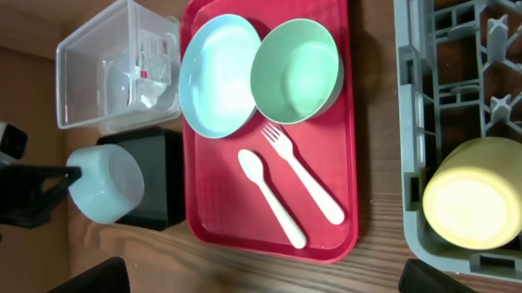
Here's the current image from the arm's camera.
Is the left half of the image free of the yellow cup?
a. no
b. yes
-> b
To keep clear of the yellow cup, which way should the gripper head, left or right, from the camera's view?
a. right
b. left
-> b
